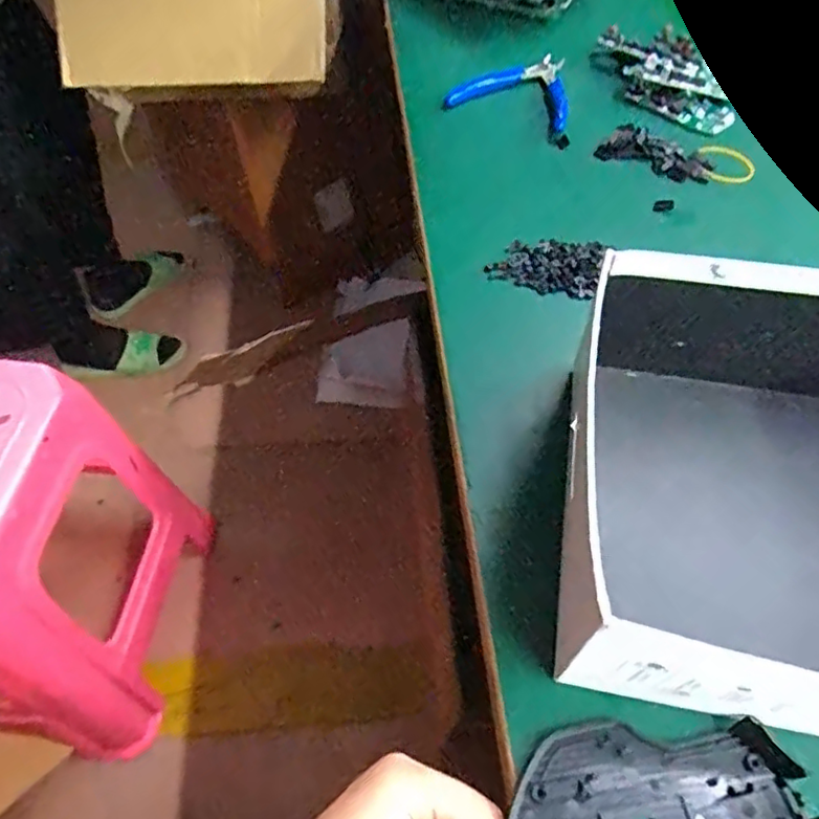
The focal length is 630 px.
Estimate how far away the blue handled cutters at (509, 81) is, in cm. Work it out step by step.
Endpoints: (443, 97), (566, 127)
Real size ~ 11.2 cm
Size in the image = sqrt((566 - 443)**2 + (127 - 97)**2) = 127 px
Depth = focal length * real size / size in the image = 630 * 11.2 / 127 = 55.6 cm
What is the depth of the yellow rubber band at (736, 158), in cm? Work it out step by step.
Endpoints: (698, 153), (753, 163)
Real size ~ 4.5 cm
Size in the image = sqrt((753 - 698)**2 + (163 - 153)**2) = 56 px
Depth = focal length * real size / size in the image = 630 * 4.5 / 56 = 50.6 cm
